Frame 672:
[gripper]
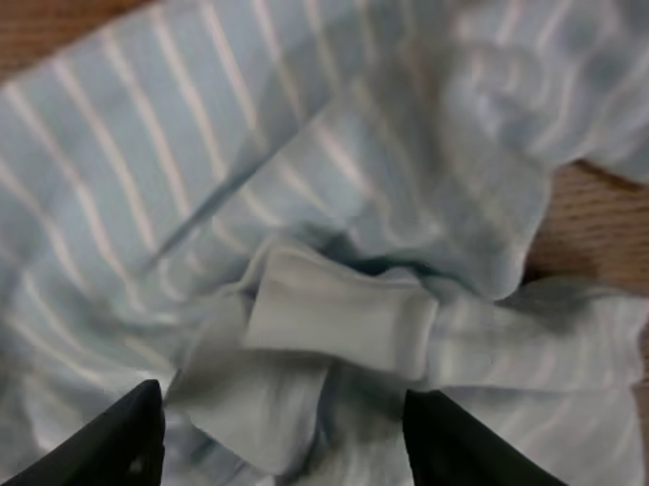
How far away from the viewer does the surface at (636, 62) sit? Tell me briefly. It's 9.1 centimetres away.
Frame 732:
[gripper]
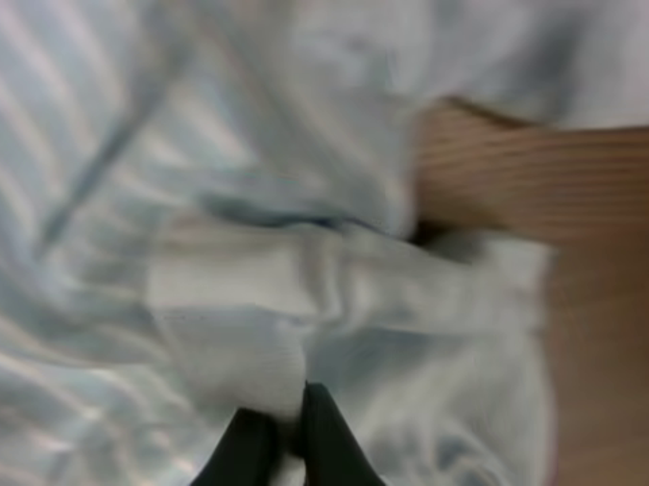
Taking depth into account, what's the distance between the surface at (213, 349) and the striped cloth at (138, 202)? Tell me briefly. About 3.7 centimetres, straight-line.
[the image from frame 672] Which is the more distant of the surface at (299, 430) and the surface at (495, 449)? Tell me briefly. The surface at (299, 430), by depth.
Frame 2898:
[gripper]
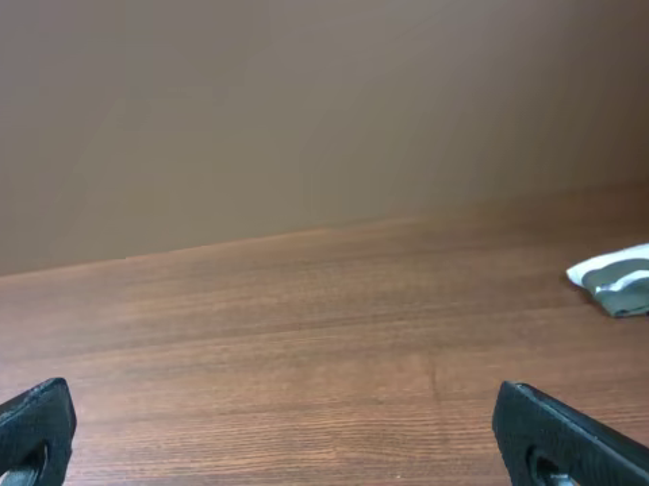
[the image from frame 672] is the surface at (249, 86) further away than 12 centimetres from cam No
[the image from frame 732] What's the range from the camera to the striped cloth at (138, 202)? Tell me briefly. Depth: 9.7 centimetres.
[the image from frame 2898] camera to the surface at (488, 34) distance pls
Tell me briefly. Maybe 50.5 centimetres.
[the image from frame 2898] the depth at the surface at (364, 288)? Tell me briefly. Its depth is about 47.2 centimetres.
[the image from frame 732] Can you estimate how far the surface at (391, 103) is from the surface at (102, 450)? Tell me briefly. About 11.3 centimetres.
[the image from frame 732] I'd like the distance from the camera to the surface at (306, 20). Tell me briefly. Approximately 9.7 centimetres.
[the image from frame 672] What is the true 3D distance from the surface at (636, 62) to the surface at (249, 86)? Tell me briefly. Roughly 7.9 centimetres.
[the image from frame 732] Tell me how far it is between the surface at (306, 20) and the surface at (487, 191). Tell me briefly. ~6.9 centimetres
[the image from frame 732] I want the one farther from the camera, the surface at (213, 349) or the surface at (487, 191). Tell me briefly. It would be the surface at (487, 191).
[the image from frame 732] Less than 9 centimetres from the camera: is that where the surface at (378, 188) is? No
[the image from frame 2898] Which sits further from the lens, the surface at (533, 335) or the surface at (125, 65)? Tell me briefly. Looks like the surface at (125, 65).
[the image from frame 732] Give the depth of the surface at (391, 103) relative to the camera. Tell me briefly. Looks like 11.0 centimetres.
